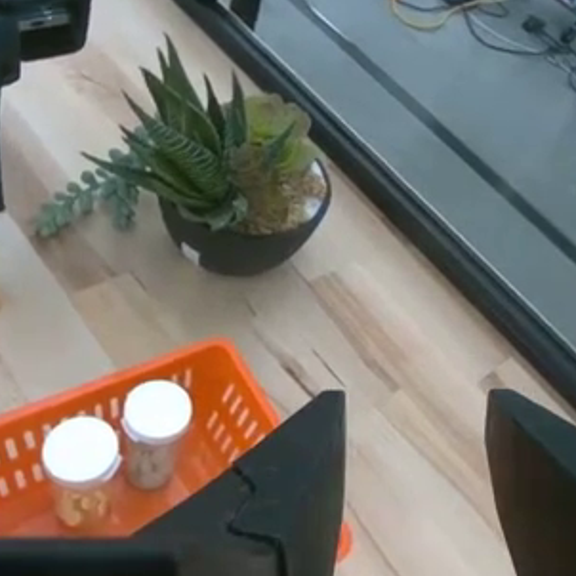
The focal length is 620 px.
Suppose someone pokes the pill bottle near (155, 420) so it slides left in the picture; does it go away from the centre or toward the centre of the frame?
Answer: Away from the centre.
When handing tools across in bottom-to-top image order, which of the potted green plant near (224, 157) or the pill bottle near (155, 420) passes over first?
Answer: The pill bottle.
